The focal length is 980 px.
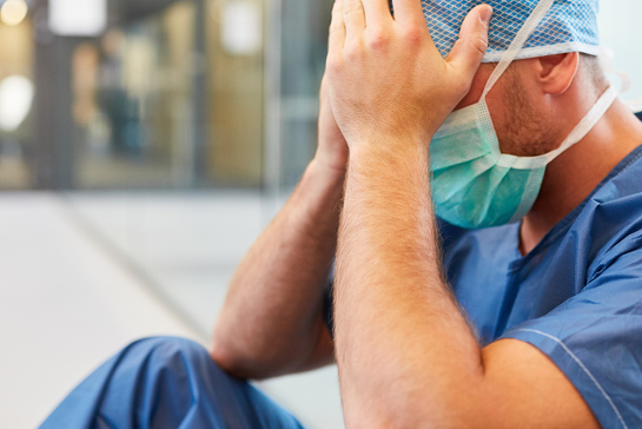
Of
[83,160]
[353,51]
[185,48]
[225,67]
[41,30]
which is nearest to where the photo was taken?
[353,51]

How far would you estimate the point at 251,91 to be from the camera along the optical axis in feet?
10.5

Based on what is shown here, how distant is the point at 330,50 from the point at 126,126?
4.81 metres

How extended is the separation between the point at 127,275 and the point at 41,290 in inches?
23.6

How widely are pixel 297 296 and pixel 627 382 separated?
60 centimetres

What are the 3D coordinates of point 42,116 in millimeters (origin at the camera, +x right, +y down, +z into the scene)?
(-2674, -946, 9381)

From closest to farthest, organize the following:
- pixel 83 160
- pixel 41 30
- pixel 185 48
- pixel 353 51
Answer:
1. pixel 353 51
2. pixel 185 48
3. pixel 83 160
4. pixel 41 30

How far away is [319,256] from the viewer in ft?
4.33

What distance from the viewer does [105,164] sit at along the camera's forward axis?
6.27 meters

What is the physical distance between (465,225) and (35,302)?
10.3 ft

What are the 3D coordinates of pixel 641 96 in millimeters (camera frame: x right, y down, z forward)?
(461, -171, 1425)

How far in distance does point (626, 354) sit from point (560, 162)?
332 mm

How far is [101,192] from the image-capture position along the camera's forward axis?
6238 mm

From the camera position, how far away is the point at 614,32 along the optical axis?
1.45m

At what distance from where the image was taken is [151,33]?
4.90 m

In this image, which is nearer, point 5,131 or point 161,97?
point 161,97

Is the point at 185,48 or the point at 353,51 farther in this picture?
the point at 185,48

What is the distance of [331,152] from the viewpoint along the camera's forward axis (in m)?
1.30

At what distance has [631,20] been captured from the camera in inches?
56.7

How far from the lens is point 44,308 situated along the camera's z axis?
387 centimetres

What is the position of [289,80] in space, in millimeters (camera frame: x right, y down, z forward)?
(-89, -373, 2739)

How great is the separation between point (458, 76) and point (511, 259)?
0.87 feet
